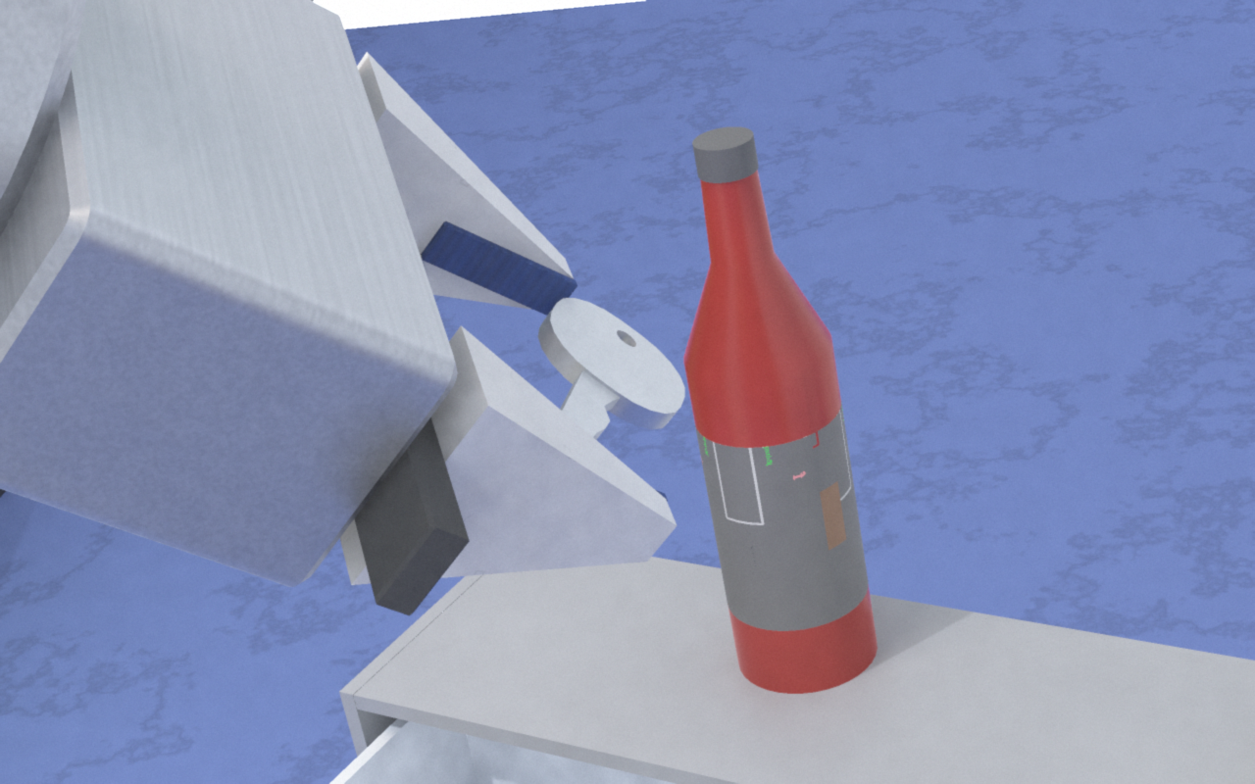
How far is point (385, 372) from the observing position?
282 millimetres

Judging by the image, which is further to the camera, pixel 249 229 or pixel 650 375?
pixel 650 375

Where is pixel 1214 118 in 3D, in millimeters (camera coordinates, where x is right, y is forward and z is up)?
(840, 3285, 392)

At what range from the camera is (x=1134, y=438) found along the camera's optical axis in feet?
8.26

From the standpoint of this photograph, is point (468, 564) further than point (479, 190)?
No

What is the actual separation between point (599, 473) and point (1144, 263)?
2677mm

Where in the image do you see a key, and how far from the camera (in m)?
[608, 368], 0.363 m

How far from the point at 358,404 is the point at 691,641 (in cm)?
100.3

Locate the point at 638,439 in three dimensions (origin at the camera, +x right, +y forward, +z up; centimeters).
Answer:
(1.3, 271.6, -5.6)

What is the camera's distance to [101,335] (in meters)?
0.27

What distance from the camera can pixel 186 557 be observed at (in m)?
2.65

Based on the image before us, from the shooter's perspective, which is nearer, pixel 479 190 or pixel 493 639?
pixel 479 190

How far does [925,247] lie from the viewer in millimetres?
3061

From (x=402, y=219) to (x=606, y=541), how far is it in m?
0.05

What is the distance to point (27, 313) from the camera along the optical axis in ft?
0.87

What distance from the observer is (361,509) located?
29.7cm

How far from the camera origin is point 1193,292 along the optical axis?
280.6cm

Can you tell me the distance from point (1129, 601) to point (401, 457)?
2.02 metres
